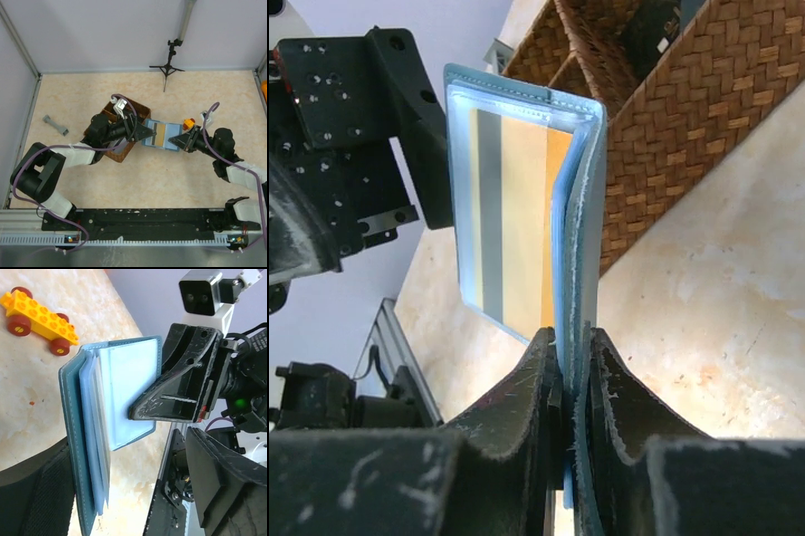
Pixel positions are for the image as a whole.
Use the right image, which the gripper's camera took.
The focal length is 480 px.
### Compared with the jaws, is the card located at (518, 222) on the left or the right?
left

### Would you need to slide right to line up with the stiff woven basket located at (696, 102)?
Yes.

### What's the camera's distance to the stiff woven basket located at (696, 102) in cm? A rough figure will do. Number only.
26

